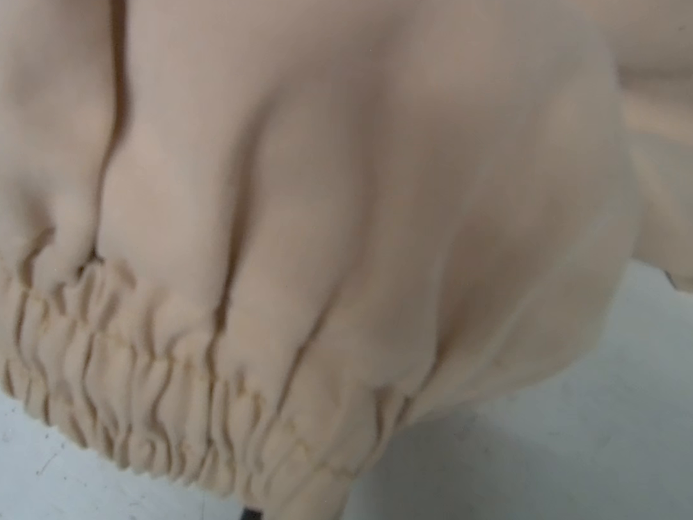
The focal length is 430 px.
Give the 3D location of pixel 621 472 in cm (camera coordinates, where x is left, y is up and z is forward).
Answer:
(-8.9, -6.5, 16.1)

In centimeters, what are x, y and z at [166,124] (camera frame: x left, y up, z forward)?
(2.9, 2.0, 6.4)

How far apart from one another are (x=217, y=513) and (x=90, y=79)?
122 millimetres

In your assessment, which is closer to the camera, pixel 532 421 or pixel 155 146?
pixel 155 146

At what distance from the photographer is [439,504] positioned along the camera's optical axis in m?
0.15

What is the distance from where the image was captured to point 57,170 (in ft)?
0.22

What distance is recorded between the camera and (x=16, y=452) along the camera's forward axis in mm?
128

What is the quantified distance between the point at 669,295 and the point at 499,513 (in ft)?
0.36

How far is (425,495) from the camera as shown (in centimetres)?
14.6

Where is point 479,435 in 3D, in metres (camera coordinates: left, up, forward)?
(-0.043, -0.055, 0.157)

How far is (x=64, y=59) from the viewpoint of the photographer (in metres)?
0.06

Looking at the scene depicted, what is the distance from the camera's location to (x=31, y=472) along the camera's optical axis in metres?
0.13

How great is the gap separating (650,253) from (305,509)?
18.1 centimetres

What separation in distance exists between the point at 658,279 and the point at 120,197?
0.20 meters

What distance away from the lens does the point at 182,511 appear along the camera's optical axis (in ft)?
0.43

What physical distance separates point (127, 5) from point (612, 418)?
18.6cm

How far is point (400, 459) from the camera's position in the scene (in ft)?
0.49

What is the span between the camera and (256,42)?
0.199ft
